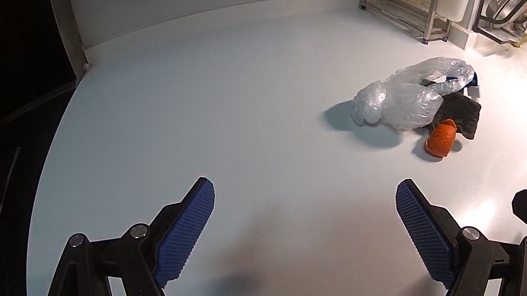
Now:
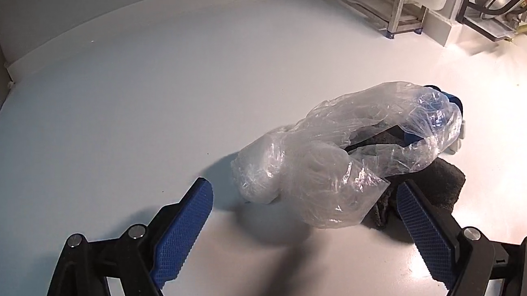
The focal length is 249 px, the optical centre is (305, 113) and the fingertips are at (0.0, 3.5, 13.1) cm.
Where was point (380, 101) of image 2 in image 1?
[430, 65]
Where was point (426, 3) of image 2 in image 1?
[449, 17]
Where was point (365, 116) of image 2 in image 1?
[424, 72]
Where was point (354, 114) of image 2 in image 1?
[418, 72]
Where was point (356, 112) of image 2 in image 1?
[418, 71]
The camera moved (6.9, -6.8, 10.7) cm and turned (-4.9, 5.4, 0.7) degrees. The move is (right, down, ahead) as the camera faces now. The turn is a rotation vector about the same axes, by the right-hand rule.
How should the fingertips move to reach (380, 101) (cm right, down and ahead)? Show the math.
In image 1: (430, 65)
Lens distortion: too large to triangulate
Depth ~ 14.4 cm
Right of the camera ~ 4.5 cm
Down from the camera ~ -0.7 cm
From the fingertips = (right, down, depth) - fingertips = (4.5, -0.7, 14.4) - (0.0, 3.5, 13.1) = (4.5, -4.2, 1.3) cm
Would the fingertips close on that exact spot? no
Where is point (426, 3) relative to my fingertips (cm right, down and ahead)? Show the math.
In image 1: (449, 17)
Lens distortion: too large to triangulate
Depth ~ 26.7 cm
Right of the camera ~ 15.3 cm
Down from the camera ~ -14.0 cm
From the fingertips = (right, down, depth) - fingertips = (15.3, -14.0, 26.7) - (0.0, 3.5, 13.1) = (15.3, -17.5, 13.6) cm
Would the fingertips close on that exact spot? no
